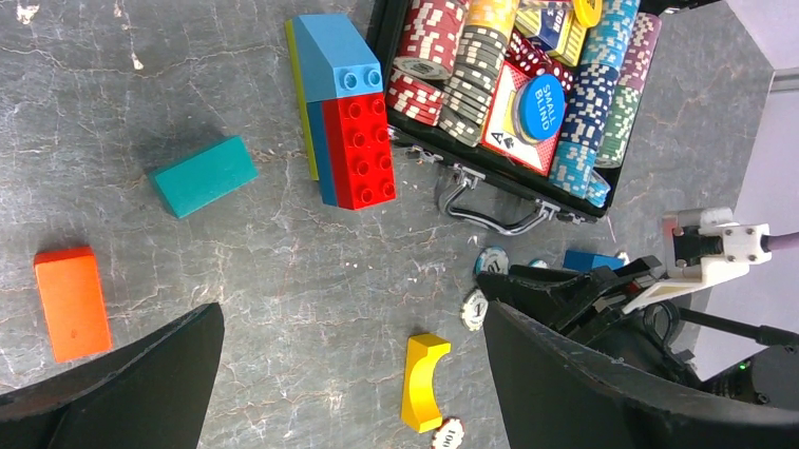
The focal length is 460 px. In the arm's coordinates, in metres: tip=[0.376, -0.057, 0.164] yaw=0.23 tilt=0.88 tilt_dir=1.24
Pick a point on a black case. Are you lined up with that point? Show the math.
Black case: at (477, 166)
Going straight down, the gripper lands at: (217, 248)
Offset right in the image ≈ 0.187 m
Offset up in the image ≈ 0.051 m
Image right, in the arm's axes = (cos(yaw), sin(yaw)) = (cos(0.23), sin(0.23)) = (0.974, 0.228)
Image up, in the arm's axes = (-sin(yaw), cos(yaw)) = (-0.228, 0.974)
Move = offset right * image right + offset up * image up = 0.187 * (0.974, 0.228) + 0.051 * (-0.228, 0.974) = (0.171, 0.092) m
Goal = tip + move = (0.376, -0.057) + (0.171, 0.092) = (0.547, 0.035) m
Distance to move = sqrt(0.171^2 + 0.092^2) = 0.194 m
Lined up (within 0.02 m)? 0.194 >= 0.02, so no
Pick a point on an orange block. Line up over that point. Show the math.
Orange block: at (67, 274)
Going straight down, the gripper lands at: (217, 248)
Offset right in the image ≈ -0.079 m
Offset up in the image ≈ -0.002 m
Image right, in the arm's axes = (cos(yaw), sin(yaw)) = (cos(0.23), sin(0.23)) = (0.974, 0.228)
Image up, in the arm's axes = (-sin(yaw), cos(yaw)) = (-0.228, 0.974)
Move = offset right * image right + offset up * image up = -0.079 * (0.974, 0.228) + (-0.002) * (-0.228, 0.974) = (-0.076, -0.020) m
Goal = tip + move = (0.376, -0.057) + (-0.076, -0.020) = (0.300, -0.077) m
Distance to move = sqrt((-0.076)^2 + (-0.020)^2) = 0.079 m
Already lined up (within 0.02 m)? 0.079 >= 0.02, so no
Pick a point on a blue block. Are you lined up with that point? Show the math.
Blue block: at (194, 181)
Going straight down, the gripper lands at: (217, 248)
Offset right in the image ≈ -0.017 m
Offset up in the image ≈ 0.041 m
Image right, in the arm's axes = (cos(yaw), sin(yaw)) = (cos(0.23), sin(0.23)) = (0.974, 0.228)
Image up, in the arm's axes = (-sin(yaw), cos(yaw)) = (-0.228, 0.974)
Move = offset right * image right + offset up * image up = -0.017 * (0.974, 0.228) + 0.041 * (-0.228, 0.974) = (-0.026, 0.036) m
Goal = tip + move = (0.376, -0.057) + (-0.026, 0.036) = (0.350, -0.021) m
Distance to move = sqrt((-0.026)^2 + 0.036^2) = 0.044 m
Lined up (within 0.02 m)? 0.044 >= 0.02, so no
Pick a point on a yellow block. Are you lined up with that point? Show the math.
Yellow block: at (427, 347)
Going straight down, the gripper lands at: (217, 248)
Offset right in the image ≈ 0.156 m
Offset up in the image ≈ -0.091 m
Image right, in the arm's axes = (cos(yaw), sin(yaw)) = (cos(0.23), sin(0.23)) = (0.974, 0.228)
Image up, in the arm's axes = (-sin(yaw), cos(yaw)) = (-0.228, 0.974)
Move = offset right * image right + offset up * image up = 0.156 * (0.974, 0.228) + (-0.091) * (-0.228, 0.974) = (0.173, -0.053) m
Goal = tip + move = (0.376, -0.057) + (0.173, -0.053) = (0.549, -0.110) m
Distance to move = sqrt(0.173^2 + (-0.053)^2) = 0.181 m
Lined up (within 0.02 m)? 0.181 >= 0.02, so no
